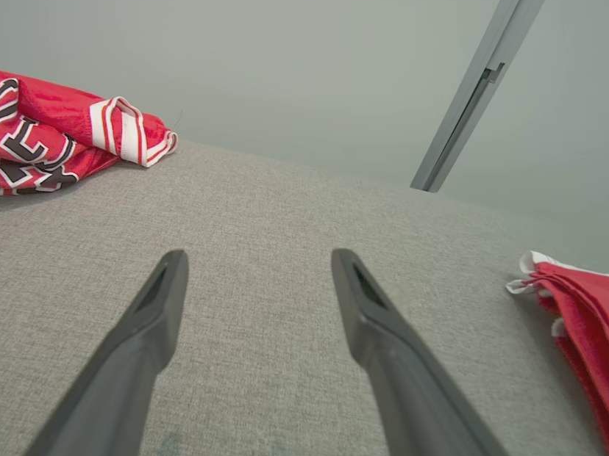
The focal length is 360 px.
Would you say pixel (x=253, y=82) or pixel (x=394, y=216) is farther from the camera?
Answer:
pixel (x=253, y=82)
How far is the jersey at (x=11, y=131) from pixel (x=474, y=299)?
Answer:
~34.1 centimetres
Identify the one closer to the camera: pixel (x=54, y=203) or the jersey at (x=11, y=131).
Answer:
the jersey at (x=11, y=131)
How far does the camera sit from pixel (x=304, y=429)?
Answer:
~17.3 centimetres
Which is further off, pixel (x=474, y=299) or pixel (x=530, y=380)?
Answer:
pixel (x=474, y=299)
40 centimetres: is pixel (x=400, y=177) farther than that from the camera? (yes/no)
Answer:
yes
